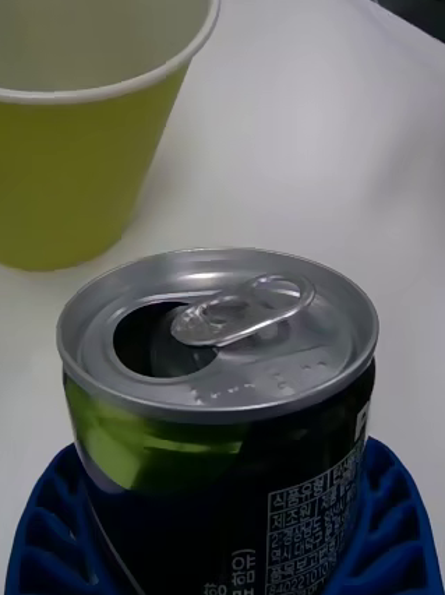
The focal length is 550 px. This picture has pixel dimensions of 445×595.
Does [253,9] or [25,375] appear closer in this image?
[25,375]

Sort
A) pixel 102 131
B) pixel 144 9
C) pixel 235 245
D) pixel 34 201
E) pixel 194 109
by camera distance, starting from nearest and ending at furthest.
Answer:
pixel 102 131
pixel 34 201
pixel 144 9
pixel 235 245
pixel 194 109

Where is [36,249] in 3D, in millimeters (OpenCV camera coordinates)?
(-138, -36, 409)

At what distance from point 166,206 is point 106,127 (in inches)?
8.64

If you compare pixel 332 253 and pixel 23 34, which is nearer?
pixel 23 34

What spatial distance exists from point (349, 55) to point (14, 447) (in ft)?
1.851

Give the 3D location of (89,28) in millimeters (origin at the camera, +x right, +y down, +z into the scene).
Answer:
(-103, -208, 412)

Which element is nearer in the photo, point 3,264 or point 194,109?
point 3,264

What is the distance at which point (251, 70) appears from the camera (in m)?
0.597

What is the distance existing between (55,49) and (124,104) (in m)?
0.216

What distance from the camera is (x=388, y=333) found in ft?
1.661

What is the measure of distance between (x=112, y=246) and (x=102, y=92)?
0.232m

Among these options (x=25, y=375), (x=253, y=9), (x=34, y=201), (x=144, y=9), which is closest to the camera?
(x=34, y=201)

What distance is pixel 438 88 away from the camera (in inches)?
26.20

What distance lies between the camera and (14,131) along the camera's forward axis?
0.264 meters

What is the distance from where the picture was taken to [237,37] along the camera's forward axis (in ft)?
2.016

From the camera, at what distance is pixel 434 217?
0.578 meters

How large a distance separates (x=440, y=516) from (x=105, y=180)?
1.214ft

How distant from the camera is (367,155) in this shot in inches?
23.17

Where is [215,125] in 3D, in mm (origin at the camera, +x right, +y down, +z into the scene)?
(-7, -177, 553)

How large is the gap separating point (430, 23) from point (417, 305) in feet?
6.491

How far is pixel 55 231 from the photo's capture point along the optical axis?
0.387m

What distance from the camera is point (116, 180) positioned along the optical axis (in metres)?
0.356
